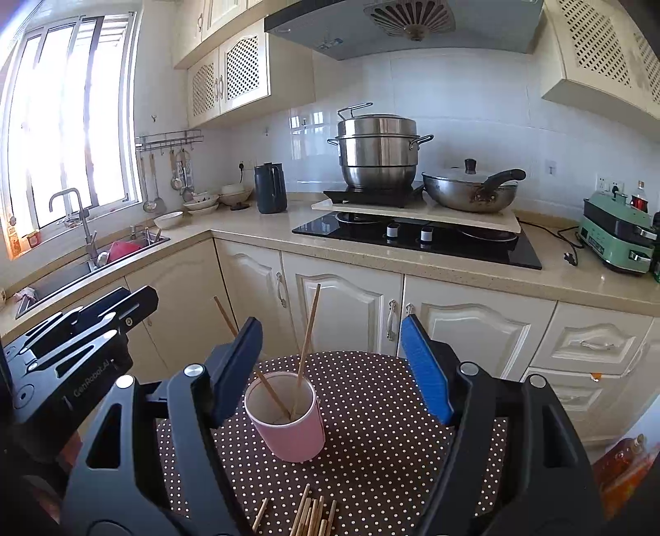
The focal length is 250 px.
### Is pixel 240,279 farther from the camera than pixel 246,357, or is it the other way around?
pixel 240,279

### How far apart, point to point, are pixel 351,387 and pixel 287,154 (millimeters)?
1314

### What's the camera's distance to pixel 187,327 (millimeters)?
947

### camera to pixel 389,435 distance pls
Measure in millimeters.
279

